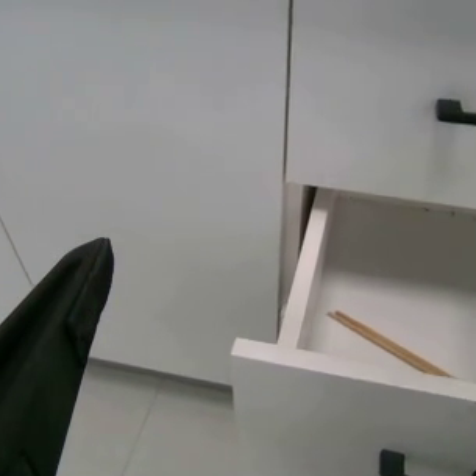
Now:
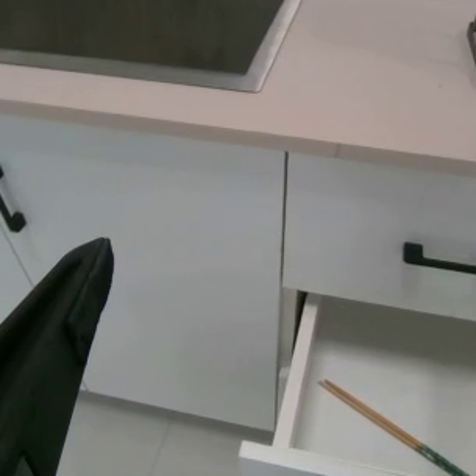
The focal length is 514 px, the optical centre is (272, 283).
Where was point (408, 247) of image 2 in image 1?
[441, 104]
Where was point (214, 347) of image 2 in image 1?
[205, 275]
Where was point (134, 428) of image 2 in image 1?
[118, 395]
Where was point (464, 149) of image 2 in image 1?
out of view
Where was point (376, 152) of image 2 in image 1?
out of view
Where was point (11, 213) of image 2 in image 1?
out of view
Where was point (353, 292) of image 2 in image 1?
[371, 180]
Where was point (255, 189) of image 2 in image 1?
[251, 29]
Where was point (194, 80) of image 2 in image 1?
out of view
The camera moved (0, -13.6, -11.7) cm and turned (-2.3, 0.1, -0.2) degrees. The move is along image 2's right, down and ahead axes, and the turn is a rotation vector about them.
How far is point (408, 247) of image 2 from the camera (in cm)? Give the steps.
In image 1: (441, 104)
Lens distortion: small
Corrected for the turn = (441, 104) rotated by (2.3, -0.1, 0.2) degrees = (443, 81)
Disparity in y = 81 − 247 = -166 px
Pixels from centre = 81 − 283 = -202 px
Depth = (focal length × move down − pixels from centre × move ahead) ÷ disparity = (514 × (-13.6) − (-202) × (-11.7)) ÷ (-166) = (-6990.4 − 2363.4) ÷ (-166) = -9353.8 ÷ (-166) = 56.3 cm
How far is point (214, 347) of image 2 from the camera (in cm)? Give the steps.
In image 1: (205, 275)
Lens distortion: small
Corrected for the turn = (205, 275) rotated by (2.3, -0.1, 0.2) degrees = (204, 254)
Disparity in y = 254 − 347 = -93 px
Pixels from centre = 254 − 283 = -29 px
Depth = (focal length × move down − pixels from centre × move ahead) ÷ disparity = (514 × (-13.6) − (-29) × (-11.7)) ÷ (-93) = (-6990.4 − 339.3) ÷ (-93) = -7329.7 ÷ (-93) = 78.8 cm
